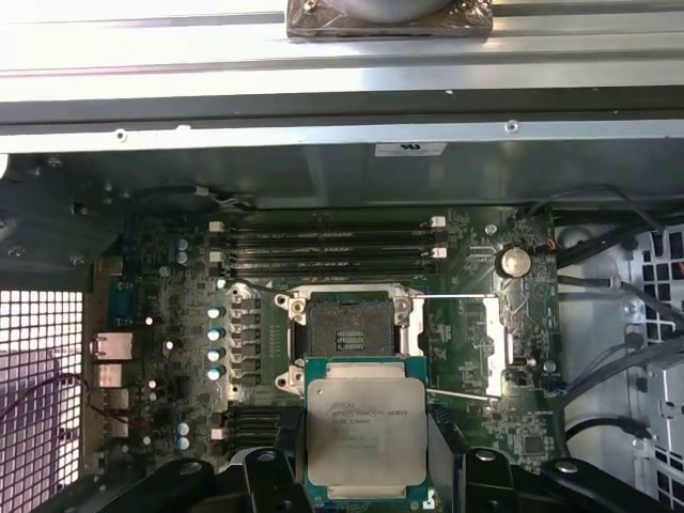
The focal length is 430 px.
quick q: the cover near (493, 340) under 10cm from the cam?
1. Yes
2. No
2
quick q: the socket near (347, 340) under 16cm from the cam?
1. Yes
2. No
2
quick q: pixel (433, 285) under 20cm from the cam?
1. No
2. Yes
1
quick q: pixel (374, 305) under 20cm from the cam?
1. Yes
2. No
2
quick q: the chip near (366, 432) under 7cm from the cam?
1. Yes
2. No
2
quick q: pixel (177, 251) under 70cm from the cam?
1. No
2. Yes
2
